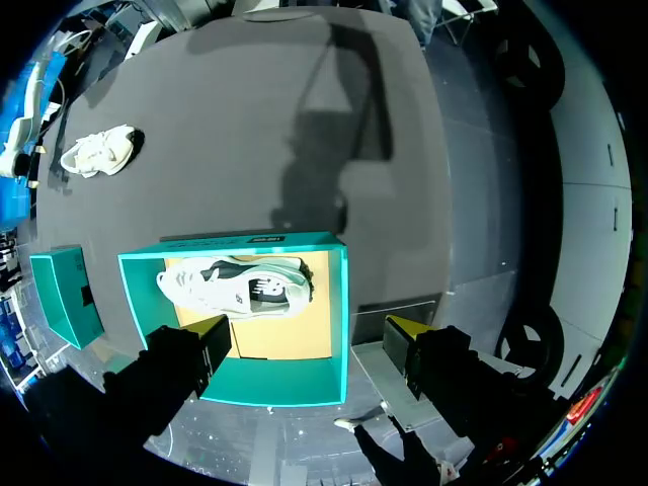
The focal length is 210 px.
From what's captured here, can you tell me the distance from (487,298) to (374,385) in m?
1.767

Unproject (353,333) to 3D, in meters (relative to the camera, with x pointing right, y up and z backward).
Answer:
(0.085, -0.205, -0.440)

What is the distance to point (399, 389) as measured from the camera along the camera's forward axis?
0.784 ft

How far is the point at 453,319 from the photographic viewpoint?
1.338m

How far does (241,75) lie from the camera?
340 mm

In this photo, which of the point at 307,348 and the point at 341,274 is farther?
the point at 307,348

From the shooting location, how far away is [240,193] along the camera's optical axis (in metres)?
0.383

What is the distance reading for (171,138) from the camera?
35.2cm

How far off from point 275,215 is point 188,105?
329 mm

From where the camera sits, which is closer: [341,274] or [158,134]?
[341,274]

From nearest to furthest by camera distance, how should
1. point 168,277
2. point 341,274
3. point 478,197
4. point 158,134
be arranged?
point 341,274, point 168,277, point 158,134, point 478,197

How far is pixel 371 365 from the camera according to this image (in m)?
0.341

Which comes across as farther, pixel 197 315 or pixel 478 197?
pixel 478 197

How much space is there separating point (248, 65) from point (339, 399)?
27.74 inches

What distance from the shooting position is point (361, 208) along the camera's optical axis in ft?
1.312

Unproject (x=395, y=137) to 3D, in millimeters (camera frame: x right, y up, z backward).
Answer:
(164, 213, -381)

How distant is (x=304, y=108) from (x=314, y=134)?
0.197ft

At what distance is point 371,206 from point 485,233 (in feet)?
4.781

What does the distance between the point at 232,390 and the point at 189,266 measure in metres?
0.257

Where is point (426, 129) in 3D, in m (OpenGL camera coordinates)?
(0.246, 0.247, -0.381)

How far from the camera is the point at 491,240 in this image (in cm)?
126.4

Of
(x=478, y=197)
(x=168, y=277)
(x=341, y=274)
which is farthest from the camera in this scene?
(x=478, y=197)

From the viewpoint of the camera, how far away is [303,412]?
480 mm
